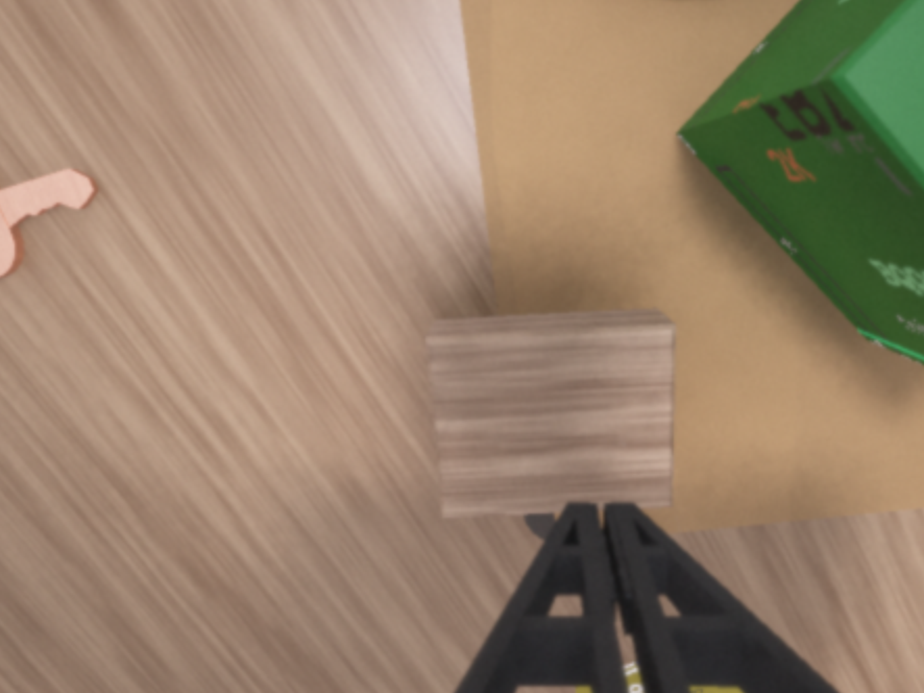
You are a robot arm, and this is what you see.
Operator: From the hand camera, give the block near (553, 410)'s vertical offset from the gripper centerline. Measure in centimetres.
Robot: 0.4cm up.
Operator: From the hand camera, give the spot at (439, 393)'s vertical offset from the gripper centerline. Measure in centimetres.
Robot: 0.8cm up.
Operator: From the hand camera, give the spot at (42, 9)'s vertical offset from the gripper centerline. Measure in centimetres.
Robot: 8.4cm up.
